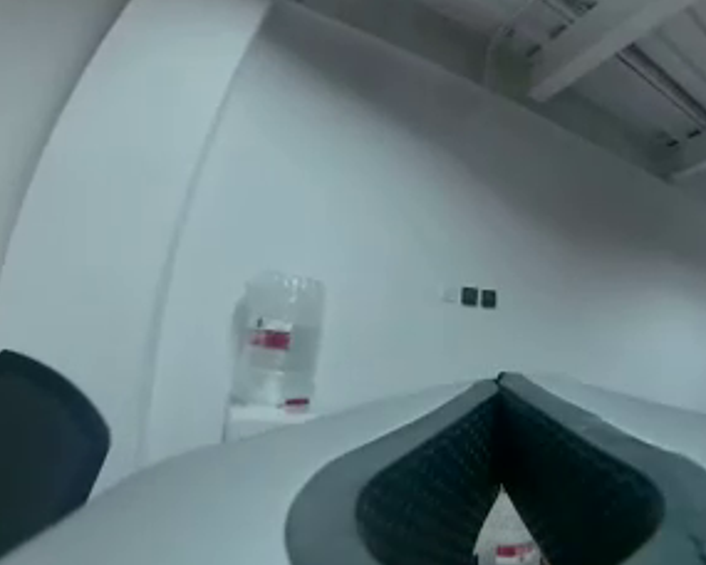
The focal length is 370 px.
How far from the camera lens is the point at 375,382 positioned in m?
1.72

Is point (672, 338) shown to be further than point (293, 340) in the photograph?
Yes

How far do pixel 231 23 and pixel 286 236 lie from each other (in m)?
0.92

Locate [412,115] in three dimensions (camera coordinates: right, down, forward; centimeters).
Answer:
(27.3, -86.9, 184.1)

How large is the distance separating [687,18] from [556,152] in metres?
1.23

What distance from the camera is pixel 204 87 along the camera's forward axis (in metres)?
1.39

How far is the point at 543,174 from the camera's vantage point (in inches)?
81.04

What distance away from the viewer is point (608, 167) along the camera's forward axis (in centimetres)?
221.7

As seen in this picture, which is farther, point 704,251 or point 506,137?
point 704,251

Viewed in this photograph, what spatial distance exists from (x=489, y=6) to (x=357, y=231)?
1.51 m

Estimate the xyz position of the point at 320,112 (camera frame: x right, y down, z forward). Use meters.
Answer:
(-0.187, -0.775, 1.706)

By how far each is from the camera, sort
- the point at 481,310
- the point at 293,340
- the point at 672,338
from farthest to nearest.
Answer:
the point at 672,338 → the point at 481,310 → the point at 293,340

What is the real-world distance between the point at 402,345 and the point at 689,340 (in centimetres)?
258.5

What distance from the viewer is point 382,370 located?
1736 mm

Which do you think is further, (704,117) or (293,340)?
(704,117)

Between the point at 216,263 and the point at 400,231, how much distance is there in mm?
805

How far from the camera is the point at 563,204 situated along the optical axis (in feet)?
6.83

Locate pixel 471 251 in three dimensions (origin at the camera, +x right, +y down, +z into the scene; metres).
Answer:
(0.604, -0.148, 1.894)

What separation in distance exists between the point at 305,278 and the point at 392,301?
15.73 inches

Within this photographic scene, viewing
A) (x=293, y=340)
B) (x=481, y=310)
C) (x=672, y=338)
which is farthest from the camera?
(x=672, y=338)

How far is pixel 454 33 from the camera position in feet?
6.28

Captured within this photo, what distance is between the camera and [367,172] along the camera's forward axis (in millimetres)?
1760

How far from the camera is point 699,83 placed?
1.59 m
